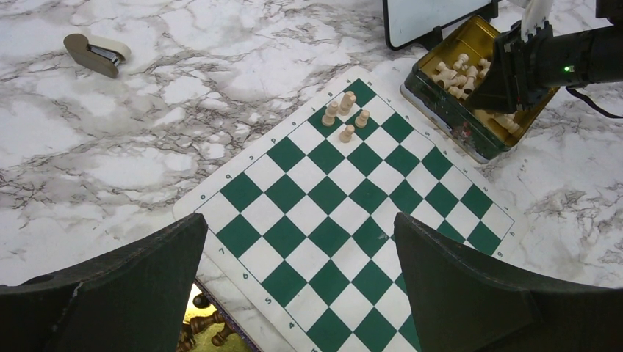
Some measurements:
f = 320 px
### How big is the gap between the gripper tips and the pale beige pawn at column 330, row 115? Reply in plain English.
From the end effector fingertips to the pale beige pawn at column 330, row 115 it is 280 mm.

### Please find the distance between the board at column 299, row 204 and the gripper's fingertips. Reply in plain English.
The gap between the jaw tips and the board at column 299, row 204 is about 236 mm.

